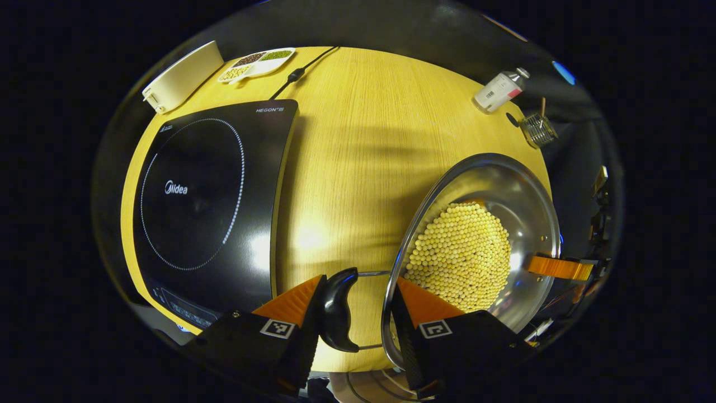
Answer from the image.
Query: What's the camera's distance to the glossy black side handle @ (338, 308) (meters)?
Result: 0.106 meters
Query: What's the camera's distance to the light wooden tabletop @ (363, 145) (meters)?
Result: 0.225 meters
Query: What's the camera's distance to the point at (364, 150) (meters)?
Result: 0.224 meters
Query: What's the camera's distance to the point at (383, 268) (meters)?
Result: 0.203 meters
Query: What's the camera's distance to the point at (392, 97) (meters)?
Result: 0.248 meters
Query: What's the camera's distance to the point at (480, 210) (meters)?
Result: 0.189 meters
